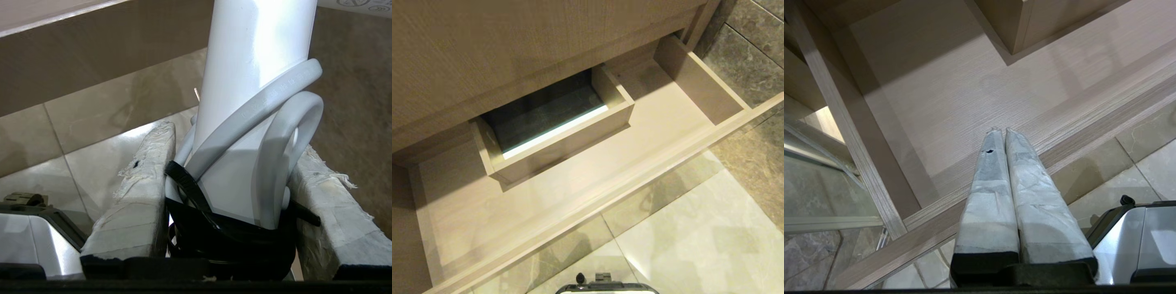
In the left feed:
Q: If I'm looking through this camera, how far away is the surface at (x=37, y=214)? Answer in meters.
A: It's about 0.508 meters away.
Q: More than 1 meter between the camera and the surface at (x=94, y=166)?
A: nope
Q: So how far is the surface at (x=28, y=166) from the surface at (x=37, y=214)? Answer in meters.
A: ~0.211 meters
